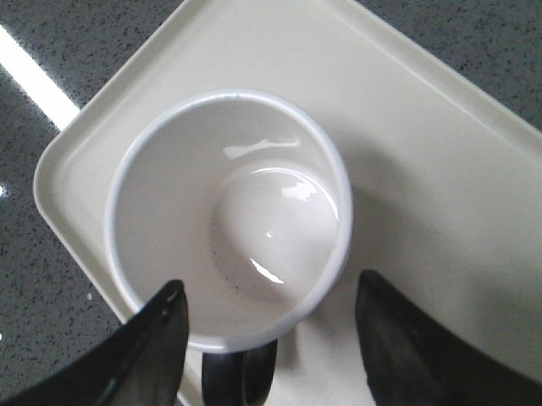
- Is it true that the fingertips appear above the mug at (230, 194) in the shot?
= no
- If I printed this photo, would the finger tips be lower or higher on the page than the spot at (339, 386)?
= higher
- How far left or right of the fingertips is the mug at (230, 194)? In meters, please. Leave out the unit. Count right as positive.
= -0.024
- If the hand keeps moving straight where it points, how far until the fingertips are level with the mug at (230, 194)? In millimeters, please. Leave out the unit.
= 110
